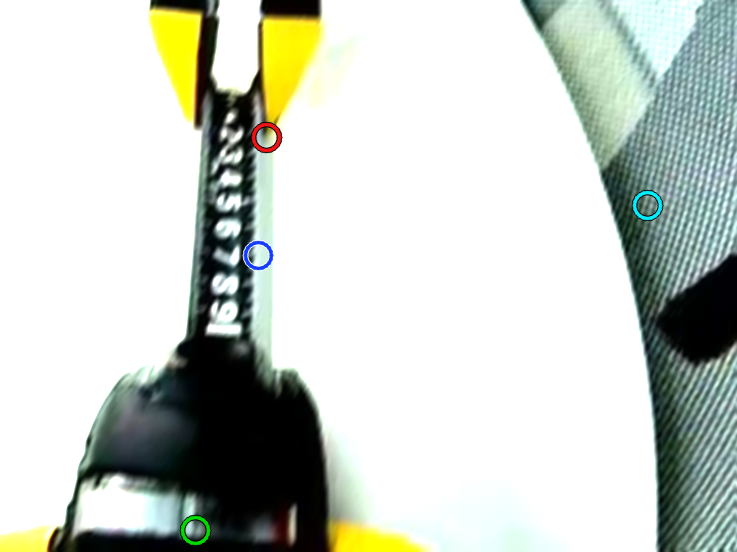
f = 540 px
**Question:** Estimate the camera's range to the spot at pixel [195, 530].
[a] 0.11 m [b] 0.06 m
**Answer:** [b]

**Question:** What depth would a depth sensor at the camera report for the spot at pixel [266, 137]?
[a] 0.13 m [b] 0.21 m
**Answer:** [b]

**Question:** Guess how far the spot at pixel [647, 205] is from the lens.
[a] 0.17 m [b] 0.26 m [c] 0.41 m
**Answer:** [b]

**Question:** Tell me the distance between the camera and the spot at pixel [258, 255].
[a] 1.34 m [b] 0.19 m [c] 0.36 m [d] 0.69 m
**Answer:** [b]

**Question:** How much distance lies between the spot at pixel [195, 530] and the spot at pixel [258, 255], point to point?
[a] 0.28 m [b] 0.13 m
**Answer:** [b]

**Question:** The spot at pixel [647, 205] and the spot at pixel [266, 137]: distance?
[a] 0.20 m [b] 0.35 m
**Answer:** [a]

